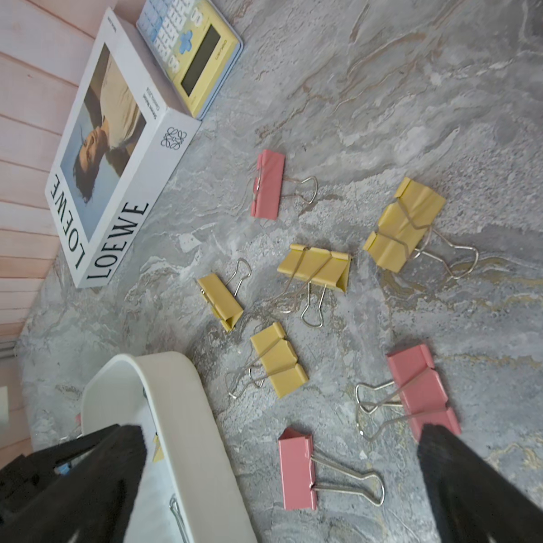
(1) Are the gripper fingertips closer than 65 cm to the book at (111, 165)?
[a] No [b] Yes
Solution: b
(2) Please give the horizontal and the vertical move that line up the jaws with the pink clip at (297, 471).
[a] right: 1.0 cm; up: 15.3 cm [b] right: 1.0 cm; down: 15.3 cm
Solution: b
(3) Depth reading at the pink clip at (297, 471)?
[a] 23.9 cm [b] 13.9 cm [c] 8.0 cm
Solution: a
